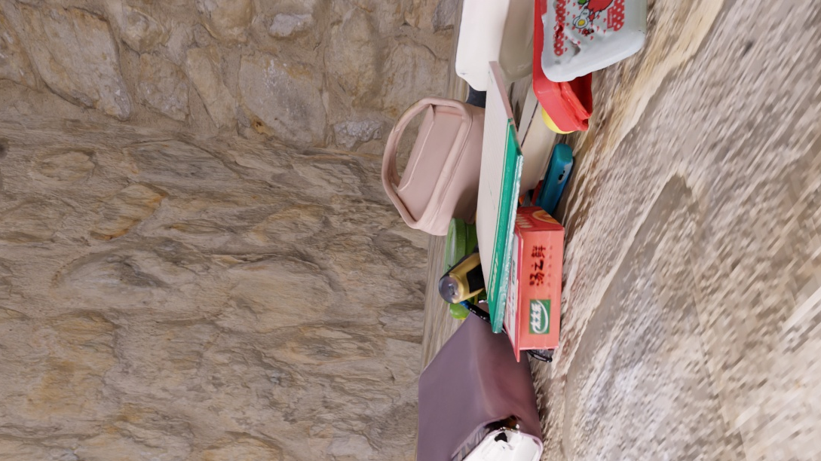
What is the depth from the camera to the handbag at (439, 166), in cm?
103.7
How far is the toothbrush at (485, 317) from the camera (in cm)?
71.1
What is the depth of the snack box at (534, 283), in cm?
63.9
